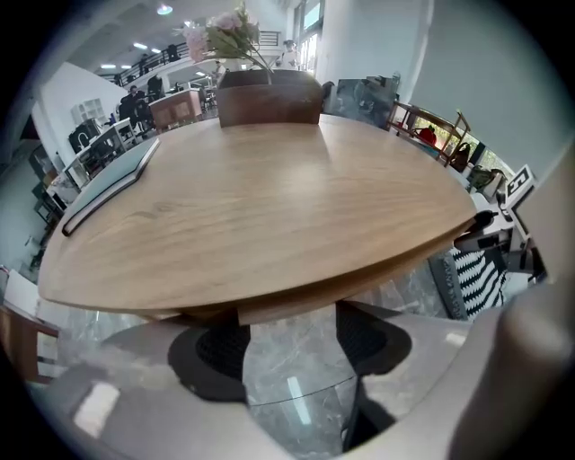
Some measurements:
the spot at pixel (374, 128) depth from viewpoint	13 inches
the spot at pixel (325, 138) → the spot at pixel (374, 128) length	13 inches
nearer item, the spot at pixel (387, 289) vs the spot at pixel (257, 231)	the spot at pixel (257, 231)
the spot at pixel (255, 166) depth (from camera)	4 inches
